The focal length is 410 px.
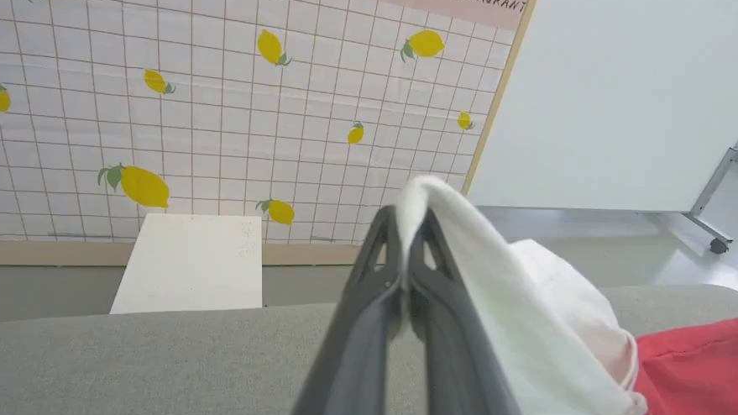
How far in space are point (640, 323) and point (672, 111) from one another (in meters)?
1.101

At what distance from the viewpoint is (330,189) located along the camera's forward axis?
2.966ft

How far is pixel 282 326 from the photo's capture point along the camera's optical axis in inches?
15.89

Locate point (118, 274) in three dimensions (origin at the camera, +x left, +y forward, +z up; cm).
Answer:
(52.4, 88.1, -13.9)

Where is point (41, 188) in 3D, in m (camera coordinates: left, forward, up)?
(0.598, 0.758, 0.035)

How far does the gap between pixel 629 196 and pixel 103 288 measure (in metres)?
1.618

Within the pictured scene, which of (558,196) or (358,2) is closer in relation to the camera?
(358,2)

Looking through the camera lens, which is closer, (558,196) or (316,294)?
(316,294)

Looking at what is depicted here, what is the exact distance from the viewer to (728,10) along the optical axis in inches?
43.00

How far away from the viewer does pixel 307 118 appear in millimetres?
796

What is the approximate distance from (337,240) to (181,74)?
19.28 inches

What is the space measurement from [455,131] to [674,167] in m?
1.061

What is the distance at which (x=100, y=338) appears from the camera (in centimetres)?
36.0

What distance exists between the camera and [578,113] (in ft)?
3.857

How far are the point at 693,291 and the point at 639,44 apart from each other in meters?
0.801

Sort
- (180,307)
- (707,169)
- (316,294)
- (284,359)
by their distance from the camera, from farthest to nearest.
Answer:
(707,169), (316,294), (180,307), (284,359)

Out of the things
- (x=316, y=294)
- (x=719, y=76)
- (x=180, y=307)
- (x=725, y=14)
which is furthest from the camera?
(x=719, y=76)

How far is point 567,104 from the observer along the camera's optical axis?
3.764 ft

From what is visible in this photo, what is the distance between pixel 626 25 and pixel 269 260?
1.121 m

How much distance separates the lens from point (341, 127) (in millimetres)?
823

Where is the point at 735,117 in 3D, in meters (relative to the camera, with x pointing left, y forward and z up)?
(-1.306, 1.350, 0.321)

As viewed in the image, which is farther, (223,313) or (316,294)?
(316,294)

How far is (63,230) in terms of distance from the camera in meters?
0.816
